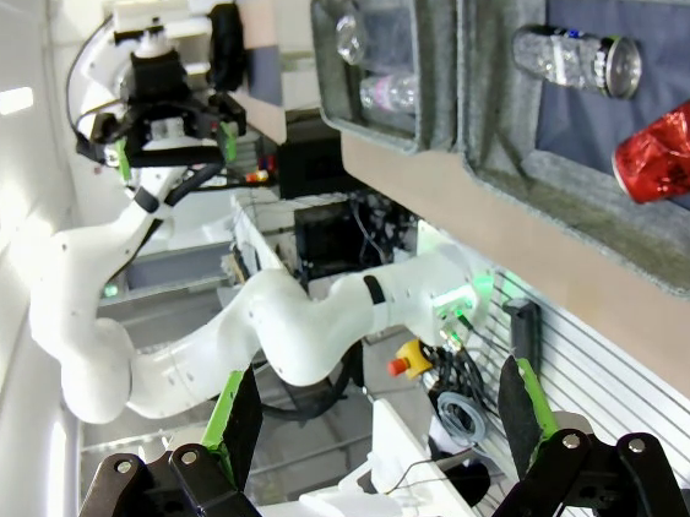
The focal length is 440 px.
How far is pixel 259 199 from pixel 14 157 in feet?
7.407

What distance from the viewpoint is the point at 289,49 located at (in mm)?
1549

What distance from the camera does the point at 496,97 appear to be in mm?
412

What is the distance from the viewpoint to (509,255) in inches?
19.92

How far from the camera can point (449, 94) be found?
494 millimetres

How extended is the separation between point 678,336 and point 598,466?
1.010ft

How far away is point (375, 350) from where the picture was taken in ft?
8.269

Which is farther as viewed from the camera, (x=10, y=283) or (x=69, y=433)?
(x=69, y=433)

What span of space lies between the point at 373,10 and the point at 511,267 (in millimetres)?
445

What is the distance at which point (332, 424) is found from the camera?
3.258m

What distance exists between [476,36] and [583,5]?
0.356 ft

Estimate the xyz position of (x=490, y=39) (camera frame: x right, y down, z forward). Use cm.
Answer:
(14.0, -21.0, 38.3)

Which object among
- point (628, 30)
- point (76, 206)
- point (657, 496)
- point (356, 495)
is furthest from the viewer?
point (76, 206)

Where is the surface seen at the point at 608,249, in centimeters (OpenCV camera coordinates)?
(18.9, -0.6, 28.5)

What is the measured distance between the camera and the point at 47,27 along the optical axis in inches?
131.06

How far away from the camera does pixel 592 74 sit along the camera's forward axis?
28.3cm

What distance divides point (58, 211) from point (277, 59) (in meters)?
3.566

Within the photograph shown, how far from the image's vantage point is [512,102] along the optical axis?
41.5 cm

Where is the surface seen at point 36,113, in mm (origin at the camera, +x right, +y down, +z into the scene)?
(-3068, -1439, 3561)

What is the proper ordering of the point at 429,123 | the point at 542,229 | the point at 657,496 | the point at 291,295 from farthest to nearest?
the point at 291,295
the point at 429,123
the point at 542,229
the point at 657,496

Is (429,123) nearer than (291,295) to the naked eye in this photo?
Yes

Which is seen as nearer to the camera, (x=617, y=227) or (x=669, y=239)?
(x=669, y=239)

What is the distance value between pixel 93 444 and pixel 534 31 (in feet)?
12.403
